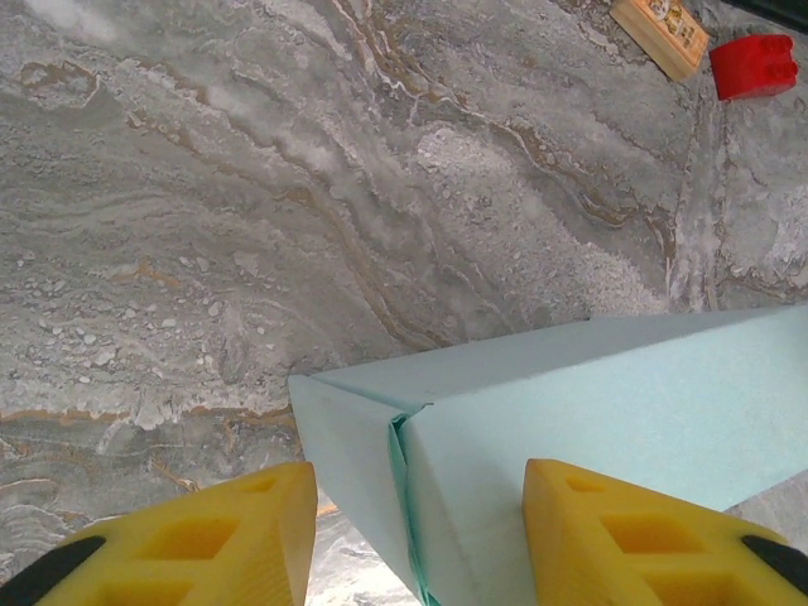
To approach the wooden block seen at column 660, row 25 from its side facing toward the gripper, should you come in from the left or right, in the camera's view?
left
Compared with panning right, does panning the camera left carry less or more chance of the red block seen at column 753, row 66 blocking the middle of the view?
less
Is less or more of the wooden block seen at column 660, row 25 found on the photo's right half than on its left half?
more
Turning the picture 90 degrees anticlockwise into portrait, which half would hold the red block seen at column 753, row 66, the bottom or top?
top
